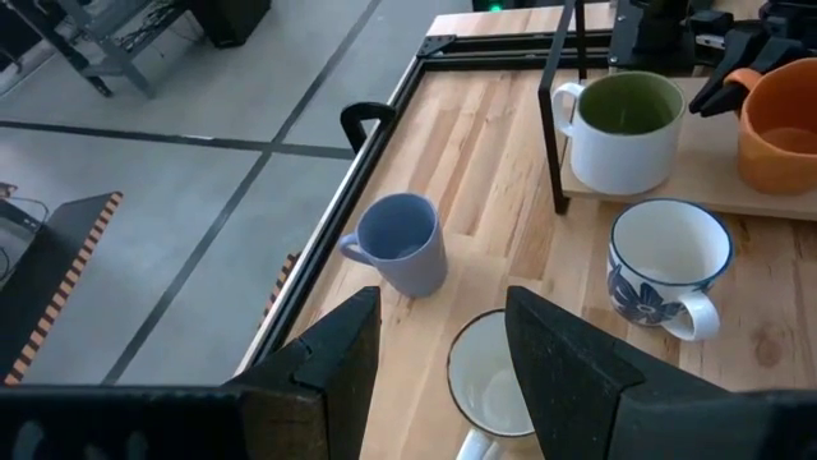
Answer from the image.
If the robot exchanged the positions of the white mug at x=636, y=138 and the blue-grey mug at x=396, y=237, would the blue-grey mug at x=396, y=237 appear on the left or right of the white mug at x=636, y=138?
Right.
Which is nearer to bumping into the bottom border of the picture: the orange mug at x=779, y=119 or the blue-grey mug at x=396, y=237?
The blue-grey mug.
Hand placement for shoving the orange mug at x=779, y=119 toward the gripper: left or right side of it, from the camera's view?
Right.
Suppose a caption reads 'the white mug at x=636, y=138 appears on the right side of the orange mug at x=779, y=119'. Is the caption correct?
No.
